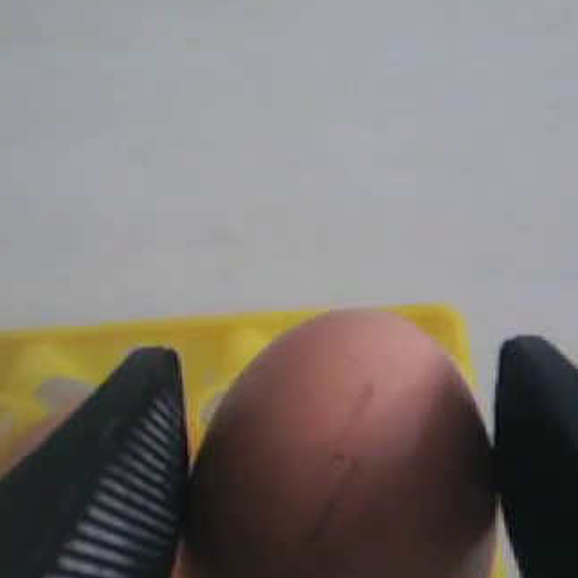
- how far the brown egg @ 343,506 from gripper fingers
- Around 22 millimeters.
